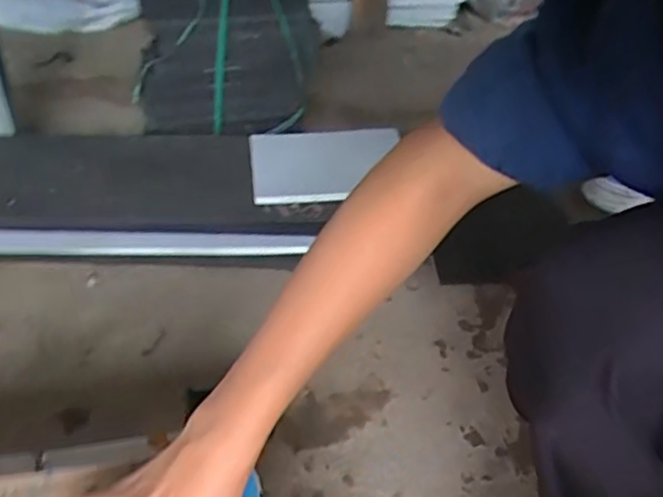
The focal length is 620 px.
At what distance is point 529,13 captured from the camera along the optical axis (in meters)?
1.921

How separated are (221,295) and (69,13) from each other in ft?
4.238

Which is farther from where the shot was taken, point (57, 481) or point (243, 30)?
point (243, 30)

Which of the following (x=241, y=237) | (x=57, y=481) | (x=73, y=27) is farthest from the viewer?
(x=73, y=27)

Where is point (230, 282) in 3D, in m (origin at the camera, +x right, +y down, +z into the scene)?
(-0.136, 0.046, 0.828)

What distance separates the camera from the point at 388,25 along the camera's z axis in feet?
6.207

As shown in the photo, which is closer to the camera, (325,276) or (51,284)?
(325,276)

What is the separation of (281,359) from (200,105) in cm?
86.1

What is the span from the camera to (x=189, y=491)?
0.333 metres

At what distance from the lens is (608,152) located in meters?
0.271

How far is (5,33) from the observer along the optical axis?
5.127 feet

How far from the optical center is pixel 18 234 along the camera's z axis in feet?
2.722

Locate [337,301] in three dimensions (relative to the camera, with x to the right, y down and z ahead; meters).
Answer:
(0.003, 0.030, 0.349)

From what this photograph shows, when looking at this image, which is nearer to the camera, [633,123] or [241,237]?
[633,123]

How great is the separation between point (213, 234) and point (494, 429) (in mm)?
439

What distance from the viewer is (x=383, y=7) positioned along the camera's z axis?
1.913 metres

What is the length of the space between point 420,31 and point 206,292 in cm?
140.7

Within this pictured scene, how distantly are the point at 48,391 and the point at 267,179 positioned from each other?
49.5 cm

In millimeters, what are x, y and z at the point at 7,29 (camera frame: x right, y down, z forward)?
(-830, -561, 1578)

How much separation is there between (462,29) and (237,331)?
62.01 inches

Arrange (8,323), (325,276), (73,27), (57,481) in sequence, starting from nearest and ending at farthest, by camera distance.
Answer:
(325,276) < (57,481) < (8,323) < (73,27)

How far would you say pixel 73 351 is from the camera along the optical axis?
72.2 centimetres

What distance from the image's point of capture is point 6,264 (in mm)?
828
